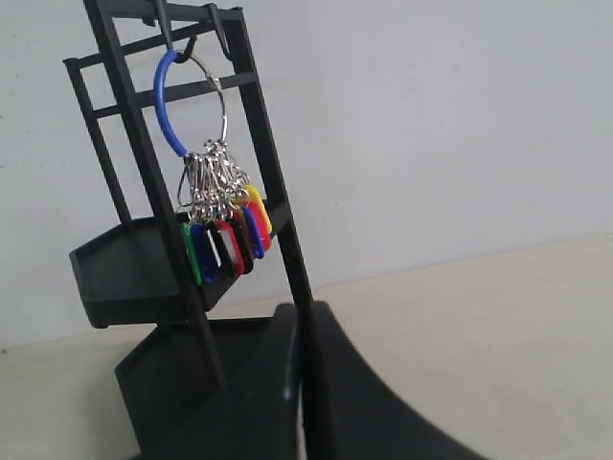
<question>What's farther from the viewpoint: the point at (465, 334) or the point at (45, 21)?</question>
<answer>I'd go with the point at (45, 21).</answer>
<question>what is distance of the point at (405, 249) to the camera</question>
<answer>Estimated at 709 millimeters.</answer>
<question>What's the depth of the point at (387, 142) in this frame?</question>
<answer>660 millimeters from the camera.</answer>
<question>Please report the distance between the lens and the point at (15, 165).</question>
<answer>Somewhere near 703 millimeters.</answer>
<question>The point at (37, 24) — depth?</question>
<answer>The depth is 639 millimeters.</answer>
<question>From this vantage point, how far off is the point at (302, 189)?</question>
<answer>Approximately 689 millimeters.</answer>
